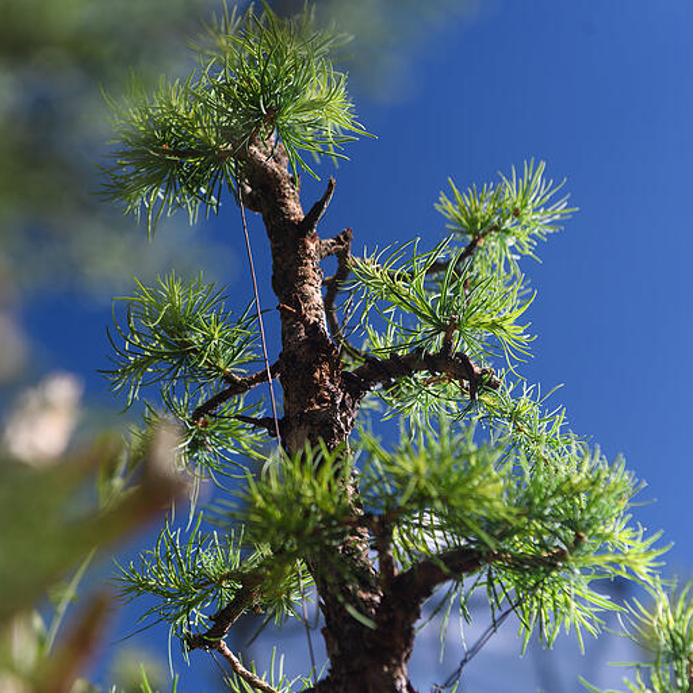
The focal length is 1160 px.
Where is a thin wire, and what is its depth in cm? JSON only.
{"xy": [270, 382], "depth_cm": 37.6}
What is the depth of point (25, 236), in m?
0.219
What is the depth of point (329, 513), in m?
0.317
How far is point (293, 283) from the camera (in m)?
0.419
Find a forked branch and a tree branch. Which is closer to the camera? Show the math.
Forked branch: at (421, 364), depth: about 40.6 cm
Tree branch: at (470, 563), depth: about 32.4 cm
Depths: 32.4 < 40.6
Closer to the camera: tree branch
